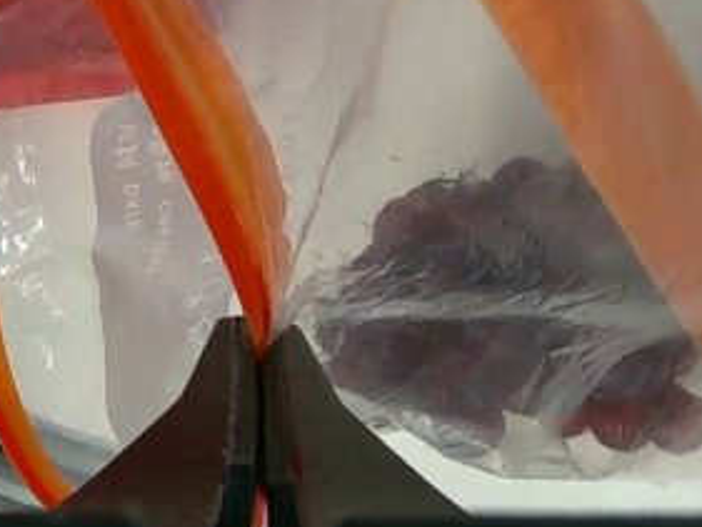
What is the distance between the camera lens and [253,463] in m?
0.096

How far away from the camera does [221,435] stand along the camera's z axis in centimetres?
9.8

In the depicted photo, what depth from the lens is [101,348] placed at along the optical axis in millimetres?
451

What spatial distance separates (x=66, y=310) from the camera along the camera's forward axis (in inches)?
17.55
